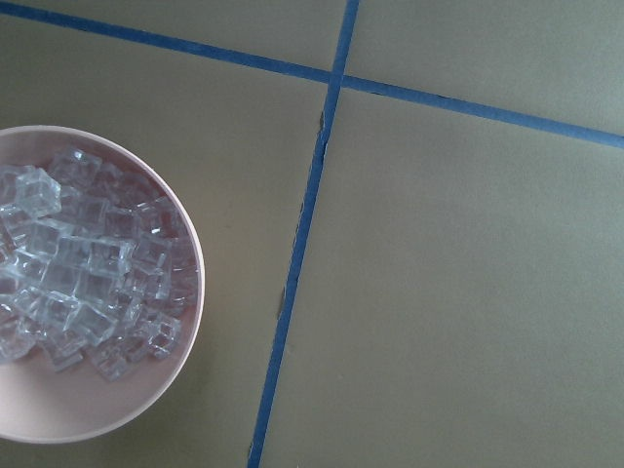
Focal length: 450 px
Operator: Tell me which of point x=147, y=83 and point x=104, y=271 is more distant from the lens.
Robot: point x=147, y=83
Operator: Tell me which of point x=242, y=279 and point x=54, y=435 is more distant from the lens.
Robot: point x=242, y=279
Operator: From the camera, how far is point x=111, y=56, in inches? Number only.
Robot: 15
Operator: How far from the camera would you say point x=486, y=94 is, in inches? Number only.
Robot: 15
